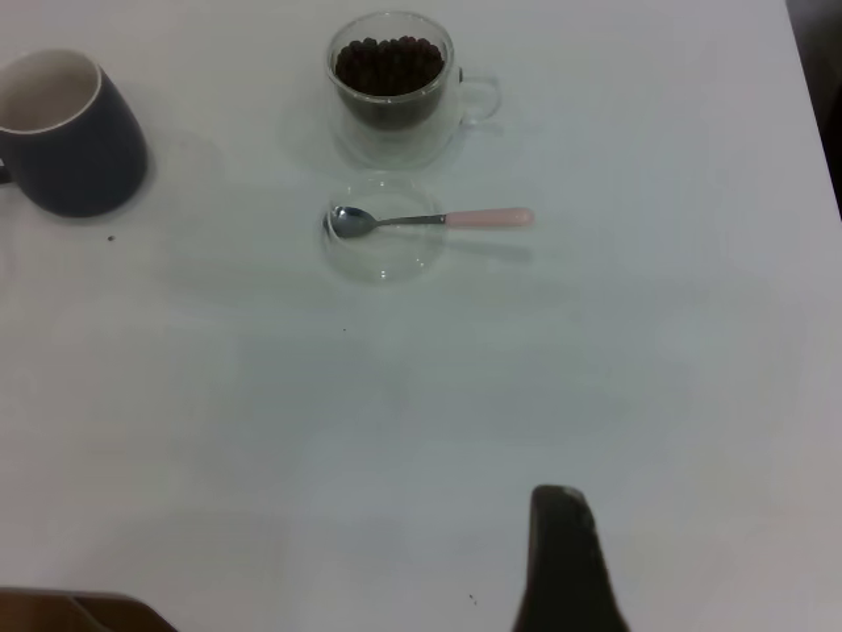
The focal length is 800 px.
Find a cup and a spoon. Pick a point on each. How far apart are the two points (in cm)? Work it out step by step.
Cup: at (71, 137), depth: about 51.3 cm
Spoon: at (351, 223), depth: about 56.9 cm
Gap across the image: about 17.9 cm
Depth gap = 56.9 - 51.3 = 5.6 cm
Total distance = sqrt(gap across the image^2 + depth gap^2) = sqrt(17.9^2 + 5.6^2) = 18.8 cm
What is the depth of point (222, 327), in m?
0.532
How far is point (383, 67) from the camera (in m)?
0.553
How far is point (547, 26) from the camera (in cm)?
65.9
